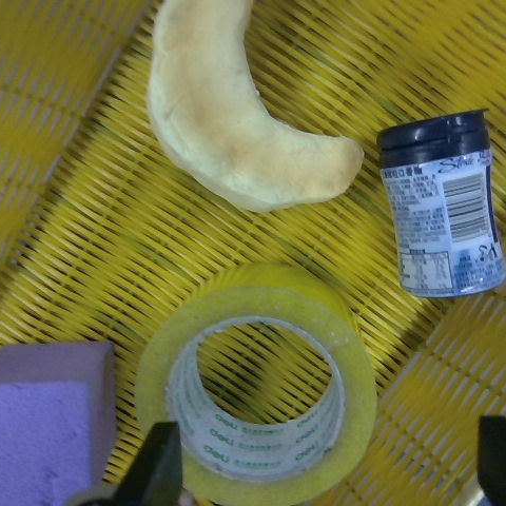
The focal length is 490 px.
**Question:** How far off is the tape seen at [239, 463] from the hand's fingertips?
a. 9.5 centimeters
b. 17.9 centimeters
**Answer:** a

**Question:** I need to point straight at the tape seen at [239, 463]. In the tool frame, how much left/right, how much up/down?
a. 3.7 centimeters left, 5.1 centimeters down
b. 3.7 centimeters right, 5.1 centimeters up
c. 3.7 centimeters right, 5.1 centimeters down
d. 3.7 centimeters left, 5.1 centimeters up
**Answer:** a

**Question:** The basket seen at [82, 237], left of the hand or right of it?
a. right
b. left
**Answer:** b

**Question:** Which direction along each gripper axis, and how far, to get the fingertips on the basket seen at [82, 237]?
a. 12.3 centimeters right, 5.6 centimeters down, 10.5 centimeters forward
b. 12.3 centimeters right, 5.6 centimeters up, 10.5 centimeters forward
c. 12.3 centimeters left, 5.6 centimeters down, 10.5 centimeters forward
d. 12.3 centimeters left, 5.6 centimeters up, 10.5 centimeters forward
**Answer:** d

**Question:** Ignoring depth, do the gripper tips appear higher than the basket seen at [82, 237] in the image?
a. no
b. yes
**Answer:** a

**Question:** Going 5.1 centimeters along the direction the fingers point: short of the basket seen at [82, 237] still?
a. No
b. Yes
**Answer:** b

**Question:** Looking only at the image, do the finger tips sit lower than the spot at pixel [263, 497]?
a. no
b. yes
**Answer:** a

